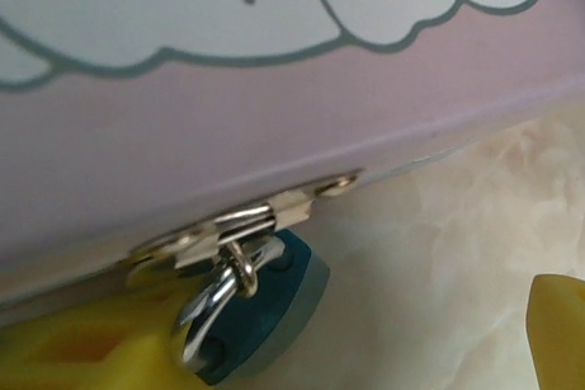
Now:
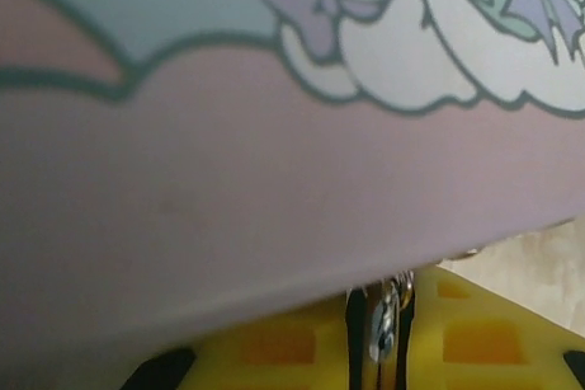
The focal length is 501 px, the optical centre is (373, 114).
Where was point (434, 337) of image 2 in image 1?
moved
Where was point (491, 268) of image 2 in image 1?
[474, 199]
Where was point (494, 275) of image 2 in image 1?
[476, 203]
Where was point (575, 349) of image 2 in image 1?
on the gripper
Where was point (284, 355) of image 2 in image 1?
on the gripper
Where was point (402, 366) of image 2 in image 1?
on the gripper
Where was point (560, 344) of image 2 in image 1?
on the gripper
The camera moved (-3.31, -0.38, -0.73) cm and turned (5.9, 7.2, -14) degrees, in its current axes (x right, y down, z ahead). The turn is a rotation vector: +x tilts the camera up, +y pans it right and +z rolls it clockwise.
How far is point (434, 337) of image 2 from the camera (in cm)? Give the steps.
In image 1: it moved, so can't triangulate
Depth ≈ 6.9 cm
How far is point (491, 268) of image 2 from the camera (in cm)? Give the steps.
In image 1: (474, 199)
Lens distortion: small
With the camera's turn undone = (474, 199) rotated by (-5.9, -7.2, 14) degrees = (382, 266)
Disparity in x = 382 − 491 = -109 px
Pixels from centre = 382 − 373 = 9 px
Depth = (focal length × move right − pixels from centre × move ahead) ÷ disparity = (501 × (-3.31) − 9 × (-0.73)) ÷ (-109) = (-1658.31 − (-6.57)) ÷ (-109) = -1651.74 ÷ (-109) = 15.2 cm
